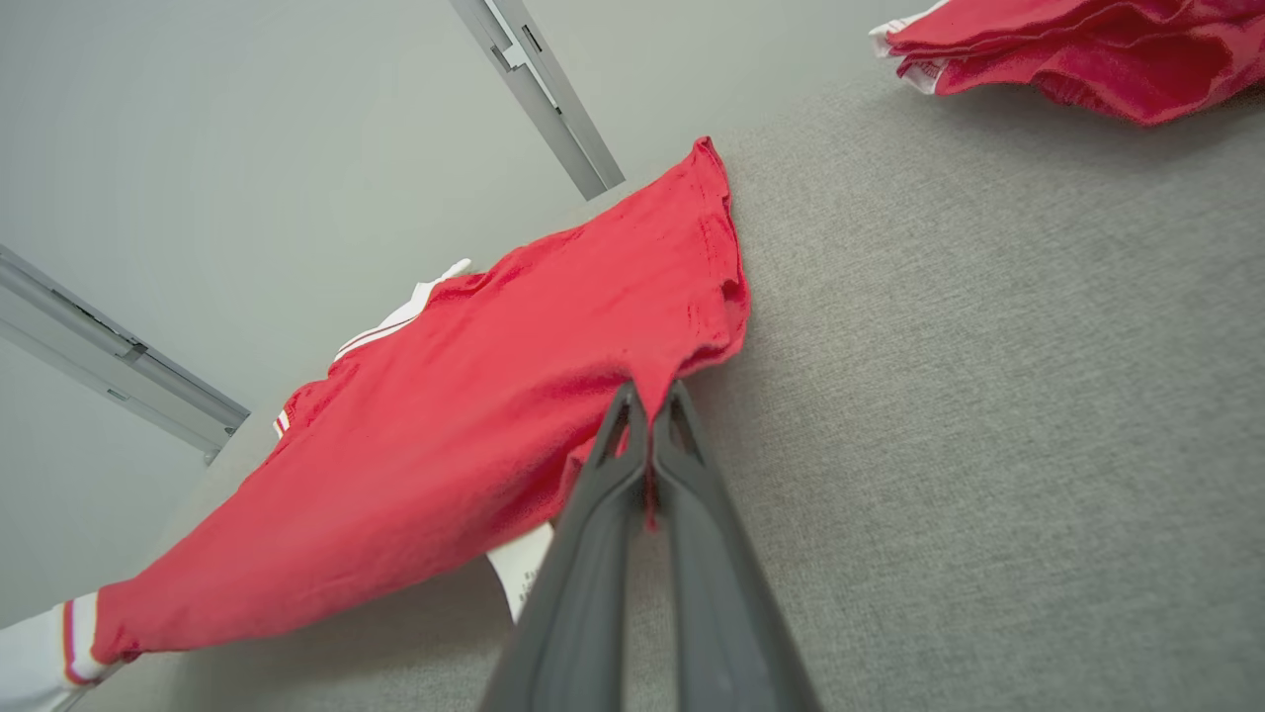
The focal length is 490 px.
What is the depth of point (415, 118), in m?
0.72
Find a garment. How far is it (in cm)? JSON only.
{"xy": [604, 300], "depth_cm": 27.0}
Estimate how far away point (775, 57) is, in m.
0.65
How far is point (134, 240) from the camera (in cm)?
84.6
